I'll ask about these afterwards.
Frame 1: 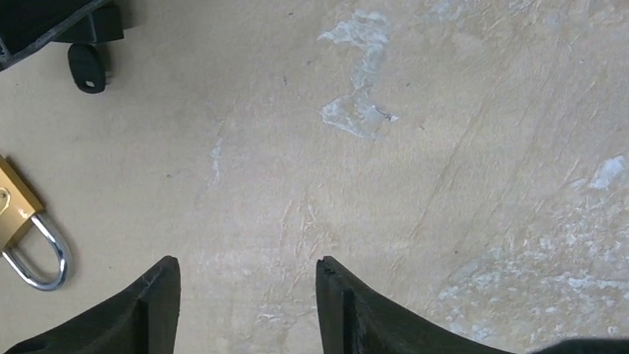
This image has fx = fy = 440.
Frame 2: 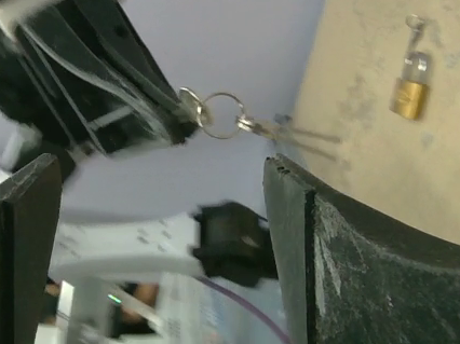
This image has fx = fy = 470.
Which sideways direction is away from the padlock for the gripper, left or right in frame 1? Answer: Right.
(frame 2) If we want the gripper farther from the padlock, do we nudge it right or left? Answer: Left.
